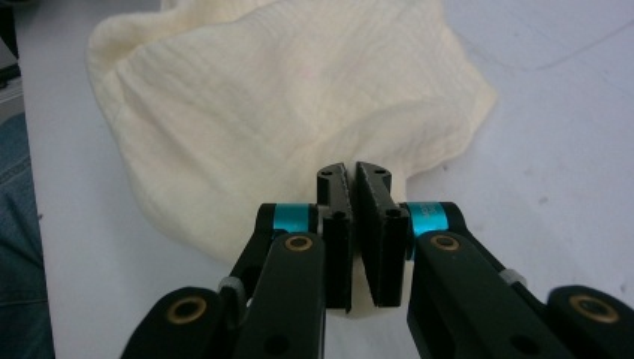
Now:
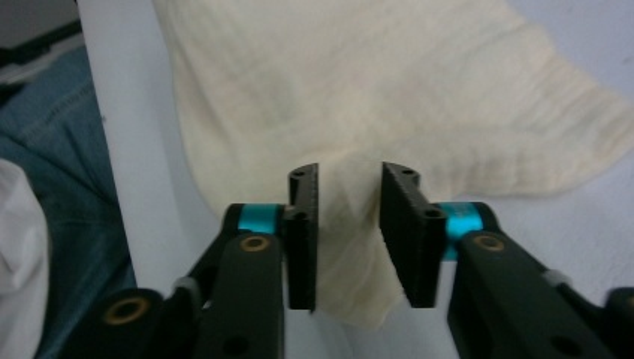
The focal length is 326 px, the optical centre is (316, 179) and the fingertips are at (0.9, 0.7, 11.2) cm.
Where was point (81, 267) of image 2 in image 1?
[20, 347]
